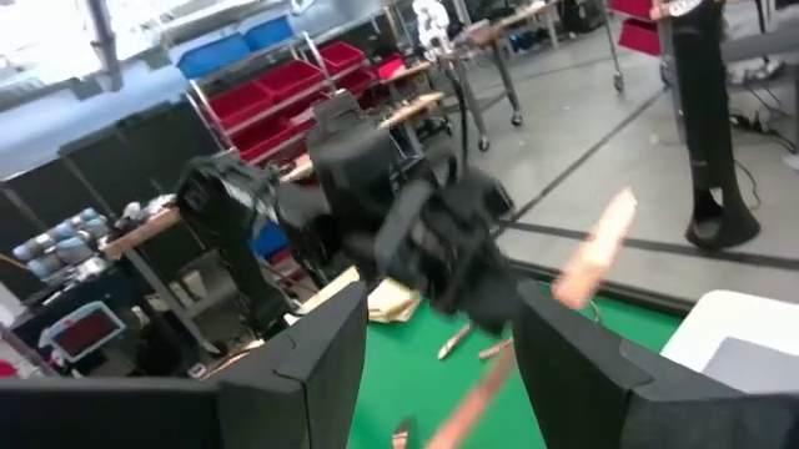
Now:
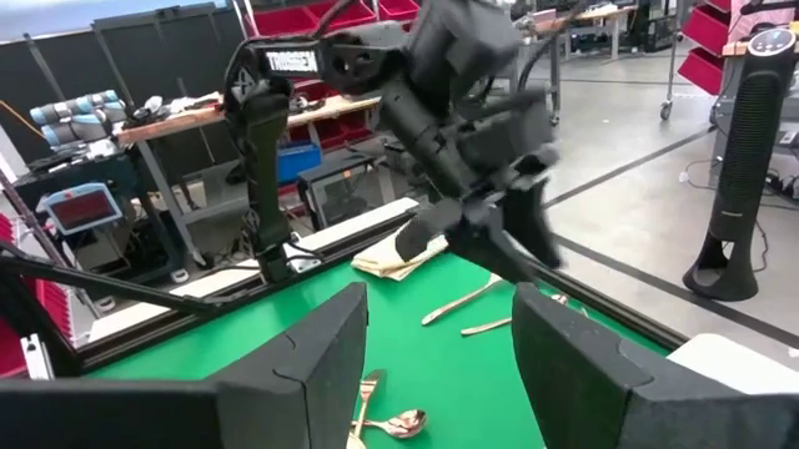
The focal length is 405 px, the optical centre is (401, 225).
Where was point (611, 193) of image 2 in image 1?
[591, 174]
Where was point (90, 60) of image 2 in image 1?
[63, 185]
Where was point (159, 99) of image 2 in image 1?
[136, 204]
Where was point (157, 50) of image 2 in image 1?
[125, 158]
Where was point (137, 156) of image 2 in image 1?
[128, 265]
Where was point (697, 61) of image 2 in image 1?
[632, 30]
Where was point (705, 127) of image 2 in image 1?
[660, 88]
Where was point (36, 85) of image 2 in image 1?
[15, 222]
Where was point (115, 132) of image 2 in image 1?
[101, 248]
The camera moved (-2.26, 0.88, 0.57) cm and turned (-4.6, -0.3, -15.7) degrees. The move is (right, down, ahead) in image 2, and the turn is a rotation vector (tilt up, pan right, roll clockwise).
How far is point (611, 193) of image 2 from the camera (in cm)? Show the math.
Same point in image 1: (591, 174)
Lens distortion: small
With the camera's turn undone = (591, 174) rotated by (4.6, 0.3, 15.7) degrees = (606, 195)
Shift in x = 606 - 611 = -5 px, too small to triangulate
Estimated depth ≈ 266.5 cm
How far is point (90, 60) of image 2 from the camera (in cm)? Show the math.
Same point in image 1: (63, 185)
Lens distortion: small
With the camera's turn undone = (63, 185) rotated by (4.6, 0.3, 15.7) degrees = (88, 61)
Shift in x = 88 - 90 = -2 px, too small to triangulate
Estimated depth ≈ 352.3 cm
